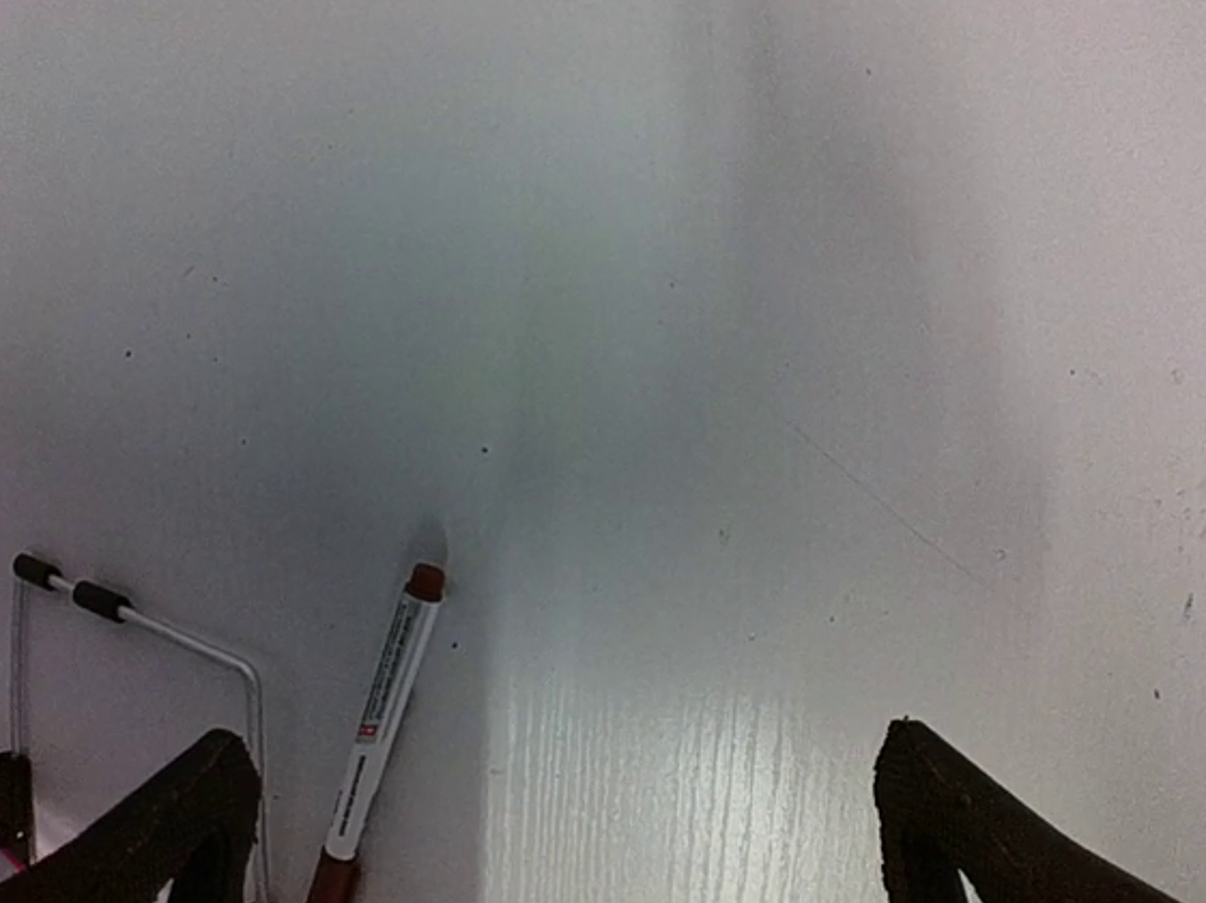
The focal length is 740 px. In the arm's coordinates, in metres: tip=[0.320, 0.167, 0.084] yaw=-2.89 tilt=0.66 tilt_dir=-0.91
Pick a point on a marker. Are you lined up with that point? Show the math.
Marker: pixel (336, 873)
Going straight down, the gripper lands at: (680, 649)
Gap right in the image ≈ -0.108 m
Gap up in the image ≈ -0.086 m
Image right, in the arm's axes = (cos(yaw), sin(yaw)) = (cos(-2.89), sin(-2.89)) = (-0.969, -0.249)
Image up, in the arm's axes = (-sin(yaw), cos(yaw)) = (0.249, -0.969)
Move = gap right × image right + gap up × image up = -0.108 × (-0.969, -0.249) + (-0.086) × (0.249, -0.969) = (0.083, 0.110) m
New position = tip + move = (0.320, 0.167) + (0.083, 0.110) = (0.403, 0.277) m
Distance to move = √(0.083² + 0.110²) = 0.138 m
Lined up (within 0.02 m)? 0.138 ≥ 0.02, so no
